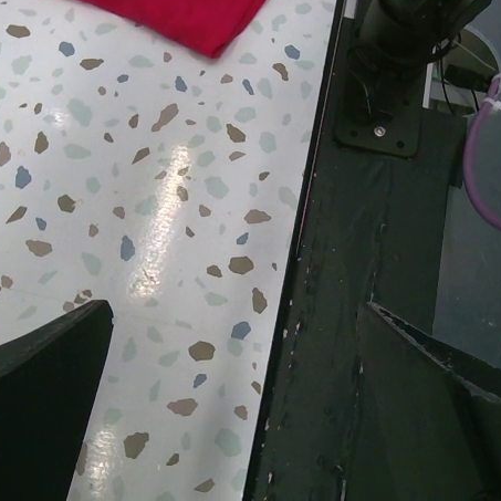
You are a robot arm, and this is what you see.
Is the red cloth located at column 199, row 9 rightward of where the gripper currently is? Nope
